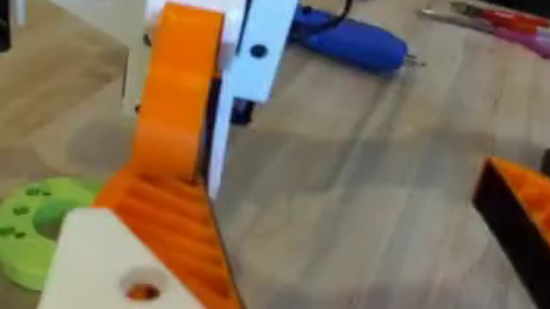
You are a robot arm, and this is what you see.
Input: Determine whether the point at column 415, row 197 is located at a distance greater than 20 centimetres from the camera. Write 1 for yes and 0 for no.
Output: 1
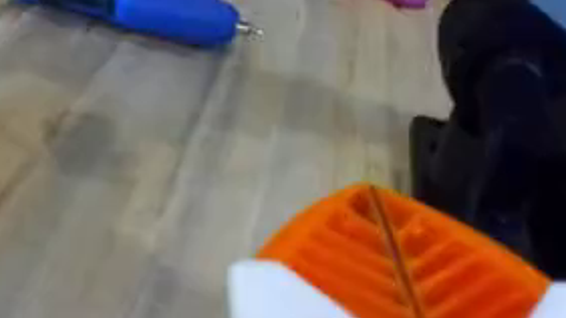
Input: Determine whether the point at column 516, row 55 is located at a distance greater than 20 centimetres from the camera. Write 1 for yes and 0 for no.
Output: 1
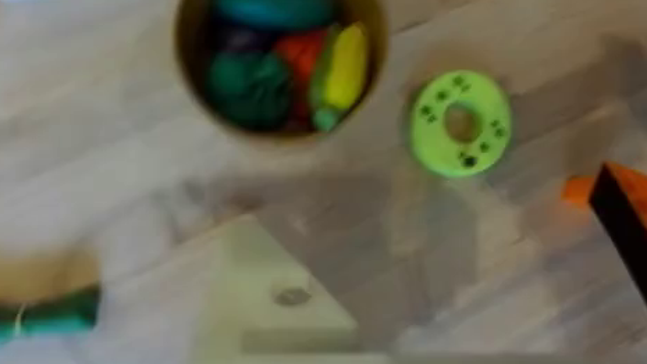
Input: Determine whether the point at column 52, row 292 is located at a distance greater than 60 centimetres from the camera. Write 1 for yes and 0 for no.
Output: 0
